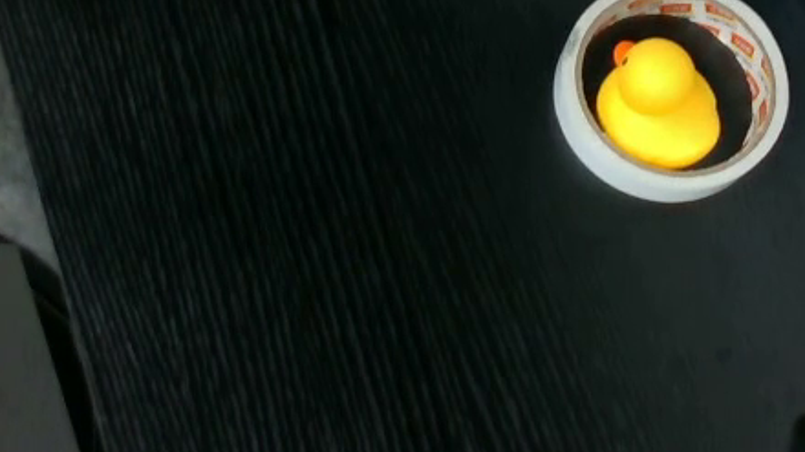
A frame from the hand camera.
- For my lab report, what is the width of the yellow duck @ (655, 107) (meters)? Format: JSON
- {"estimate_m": 0.051}
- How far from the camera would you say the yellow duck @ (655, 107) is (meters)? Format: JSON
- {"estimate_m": 0.436}
